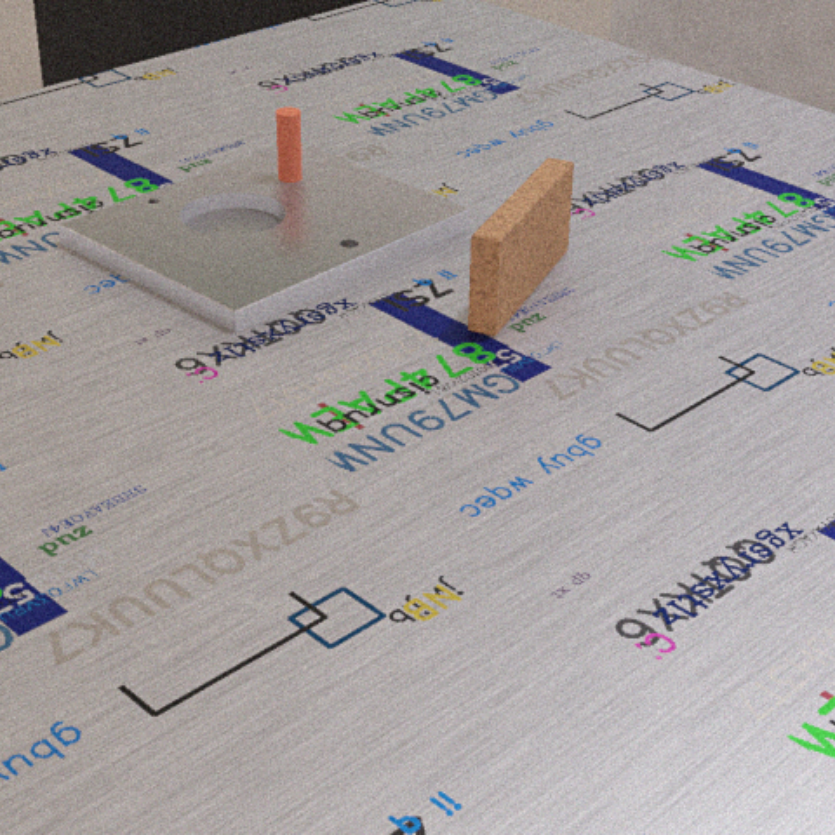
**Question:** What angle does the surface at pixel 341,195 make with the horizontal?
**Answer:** about 0 deg

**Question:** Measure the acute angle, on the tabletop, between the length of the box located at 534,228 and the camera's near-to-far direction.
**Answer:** about 23 deg

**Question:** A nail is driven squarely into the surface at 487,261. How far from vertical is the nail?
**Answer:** about 90 deg

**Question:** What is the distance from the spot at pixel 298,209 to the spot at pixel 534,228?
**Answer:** about 5 inches

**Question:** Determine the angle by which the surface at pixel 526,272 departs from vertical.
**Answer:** about 0 deg

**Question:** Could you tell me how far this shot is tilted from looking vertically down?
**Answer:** about 58 deg

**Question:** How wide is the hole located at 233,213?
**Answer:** about 2 inches

